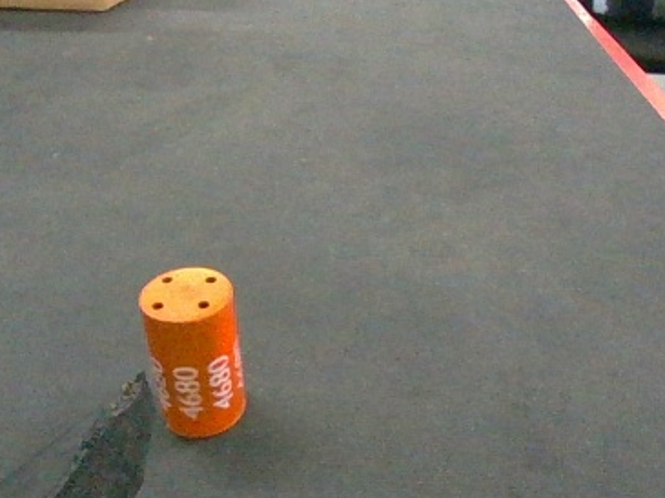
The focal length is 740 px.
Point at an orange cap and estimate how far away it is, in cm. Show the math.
Position in the image: (188, 301)
Opposite edges: (181, 268), (209, 436)
Size in pixels = √((209 - 181)² + (436 - 268)²) = 170 px
Actual size ≈ 9.0 cm
Distance = focal length · actual size / size in pixels = 740 · 9.0 / 170 = 39.2 cm
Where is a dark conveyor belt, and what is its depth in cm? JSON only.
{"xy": [523, 338], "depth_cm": 46.8}
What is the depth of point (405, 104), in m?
0.841
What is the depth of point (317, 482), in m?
0.365
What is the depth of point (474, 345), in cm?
46.1
